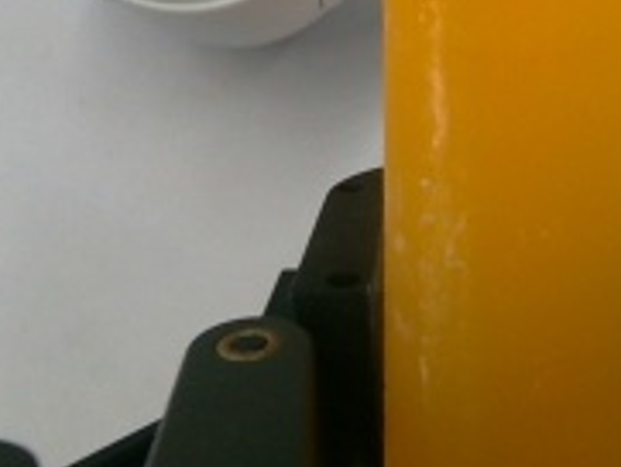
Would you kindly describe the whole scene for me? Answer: A smooth orange-yellow object fills the right side of the view, with dark gripper parts beside it. Behind them is a plain pale grey surface, and part of a white rounded object shows at the top edge.
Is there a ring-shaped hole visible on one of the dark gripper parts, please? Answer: Yes, there is a ring-edged hole on one of the dark gripper parts.
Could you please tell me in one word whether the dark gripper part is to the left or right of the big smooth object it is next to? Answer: Left
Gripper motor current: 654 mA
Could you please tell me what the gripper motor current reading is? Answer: It is 654 mA.
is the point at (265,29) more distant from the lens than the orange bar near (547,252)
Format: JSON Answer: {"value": true}
